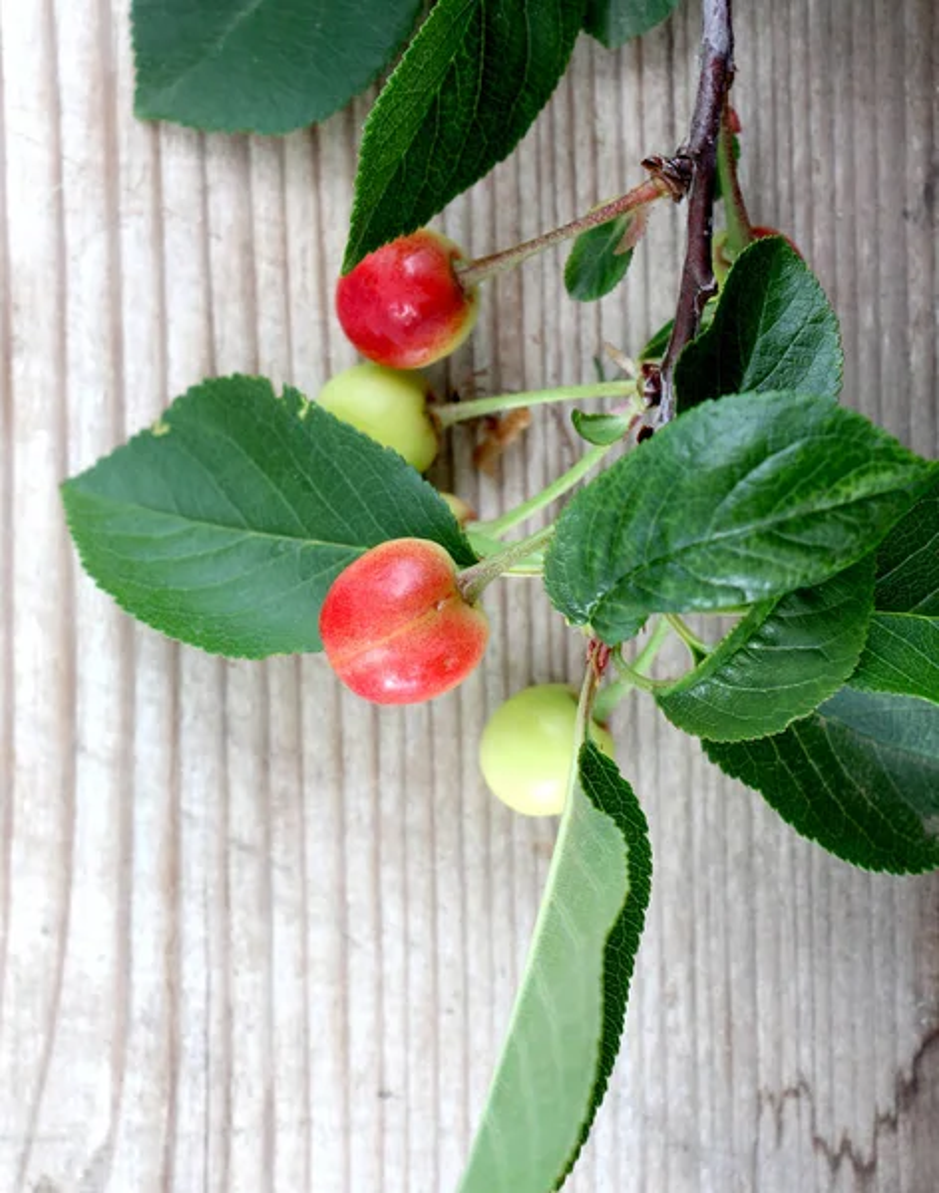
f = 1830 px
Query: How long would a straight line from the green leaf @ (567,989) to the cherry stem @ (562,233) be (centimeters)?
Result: About 9.7 cm
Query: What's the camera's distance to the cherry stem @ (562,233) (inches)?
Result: About 9.4 in
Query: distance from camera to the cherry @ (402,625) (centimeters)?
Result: About 21.8 cm
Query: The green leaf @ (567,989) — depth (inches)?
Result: About 8.1 in
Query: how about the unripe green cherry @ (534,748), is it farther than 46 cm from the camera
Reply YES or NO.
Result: NO
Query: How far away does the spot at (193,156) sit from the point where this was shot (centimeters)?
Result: About 26.0 cm
